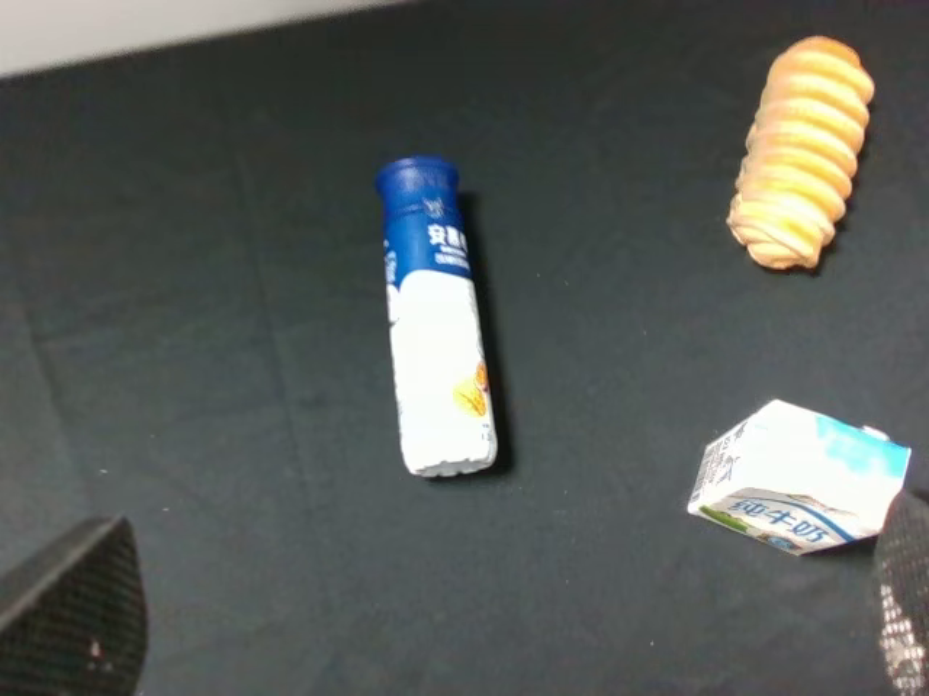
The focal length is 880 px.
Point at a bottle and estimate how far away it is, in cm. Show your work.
Pixel: (437, 348)
Edges: (408, 159), (453, 475)
Span in pixels = √((453 − 408)² + (475 − 159)²) = 319 px
Actual span ≈ 17.9 cm
Distance = focal length × actual span / span in pixels = 880 × 17.9 / 319 = 49.4 cm
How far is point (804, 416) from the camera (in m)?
0.40
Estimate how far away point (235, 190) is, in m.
0.55
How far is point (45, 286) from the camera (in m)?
0.53
